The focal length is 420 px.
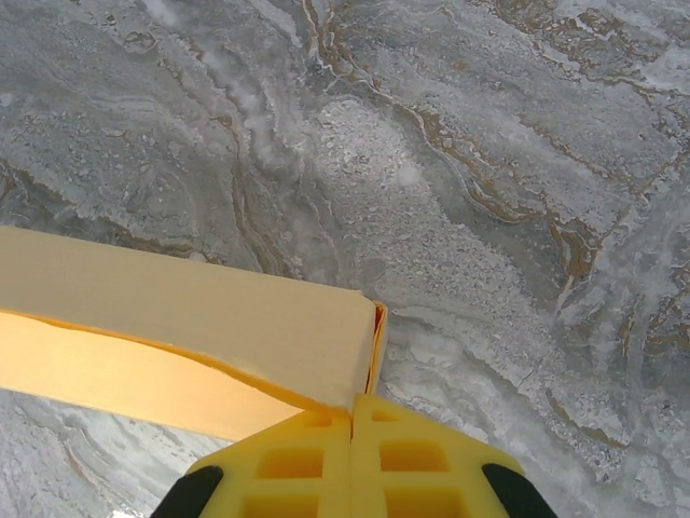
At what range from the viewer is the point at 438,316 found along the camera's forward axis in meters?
0.210

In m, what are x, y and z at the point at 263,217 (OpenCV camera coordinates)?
(-0.046, -0.023, 0.232)

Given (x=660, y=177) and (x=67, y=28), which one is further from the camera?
(x=67, y=28)

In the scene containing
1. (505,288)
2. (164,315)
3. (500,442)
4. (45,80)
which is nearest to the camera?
(164,315)

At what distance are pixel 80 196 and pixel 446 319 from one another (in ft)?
0.725

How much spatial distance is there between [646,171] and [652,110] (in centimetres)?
3.6

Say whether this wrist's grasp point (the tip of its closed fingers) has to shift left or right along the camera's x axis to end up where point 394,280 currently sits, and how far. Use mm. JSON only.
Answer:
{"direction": "right", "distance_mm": 23}

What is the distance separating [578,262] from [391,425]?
0.567 ft

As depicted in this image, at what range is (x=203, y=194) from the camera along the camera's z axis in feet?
0.783

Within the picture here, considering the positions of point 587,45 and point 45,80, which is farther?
point 45,80

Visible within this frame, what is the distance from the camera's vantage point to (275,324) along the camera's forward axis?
0.333 feet

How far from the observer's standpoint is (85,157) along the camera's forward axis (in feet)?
0.829

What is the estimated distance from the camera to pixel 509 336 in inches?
8.03

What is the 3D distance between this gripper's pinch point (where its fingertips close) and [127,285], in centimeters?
6.7

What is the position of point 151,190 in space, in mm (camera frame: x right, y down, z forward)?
(-113, -40, 243)

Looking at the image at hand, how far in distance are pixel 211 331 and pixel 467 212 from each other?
161mm

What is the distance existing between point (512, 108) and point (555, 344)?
0.129m

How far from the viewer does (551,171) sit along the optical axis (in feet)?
0.728

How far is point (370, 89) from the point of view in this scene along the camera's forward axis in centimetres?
24.4

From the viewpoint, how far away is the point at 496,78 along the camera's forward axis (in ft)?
0.781

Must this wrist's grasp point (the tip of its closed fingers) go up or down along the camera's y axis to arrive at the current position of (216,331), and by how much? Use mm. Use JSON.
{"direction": "up", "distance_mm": 19}

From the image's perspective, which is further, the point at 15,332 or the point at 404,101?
the point at 404,101

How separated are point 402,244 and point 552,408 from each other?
10.5cm

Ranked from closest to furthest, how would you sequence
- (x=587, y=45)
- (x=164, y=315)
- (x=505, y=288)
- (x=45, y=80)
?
1. (x=164, y=315)
2. (x=505, y=288)
3. (x=587, y=45)
4. (x=45, y=80)

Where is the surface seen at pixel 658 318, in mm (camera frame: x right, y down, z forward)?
(149, 28, 199)

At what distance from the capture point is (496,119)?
0.761ft

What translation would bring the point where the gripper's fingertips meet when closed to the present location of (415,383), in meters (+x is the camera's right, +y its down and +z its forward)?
(0.032, 0.025, 0.110)
